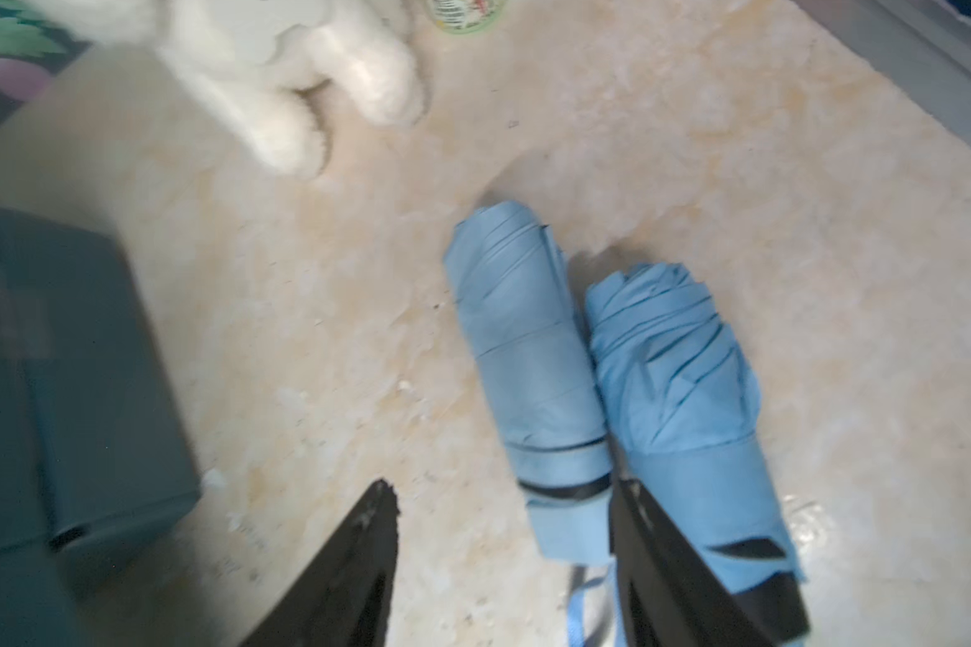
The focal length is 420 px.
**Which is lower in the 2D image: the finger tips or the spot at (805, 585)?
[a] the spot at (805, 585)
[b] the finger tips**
[a]

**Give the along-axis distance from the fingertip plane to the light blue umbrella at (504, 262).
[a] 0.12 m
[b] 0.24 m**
[a]

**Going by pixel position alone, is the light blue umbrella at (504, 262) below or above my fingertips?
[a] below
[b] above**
[b]

